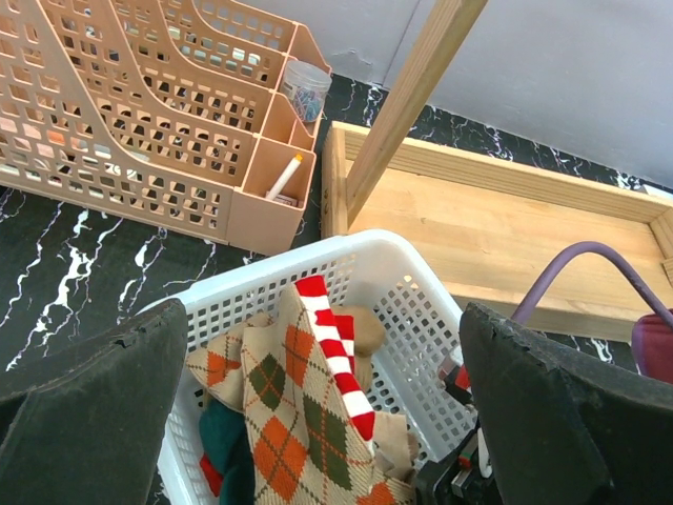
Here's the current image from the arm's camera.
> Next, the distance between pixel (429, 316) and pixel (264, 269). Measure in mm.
approximately 154 millimetres
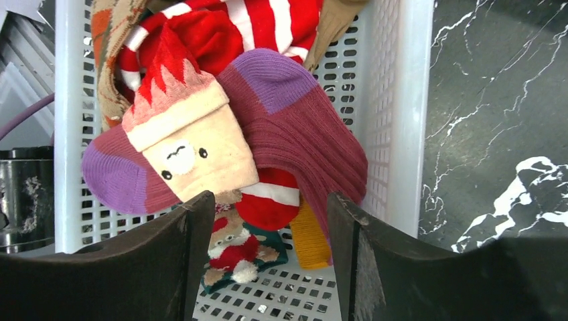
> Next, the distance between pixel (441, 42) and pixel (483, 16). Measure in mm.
approximately 31 millimetres
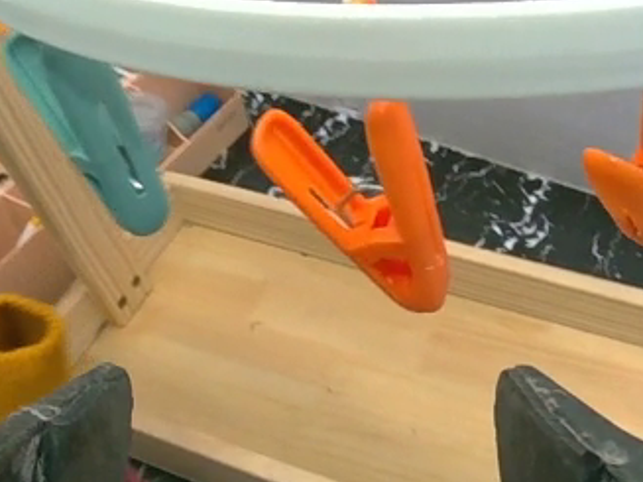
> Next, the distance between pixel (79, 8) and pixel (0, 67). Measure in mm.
approximately 393 millimetres
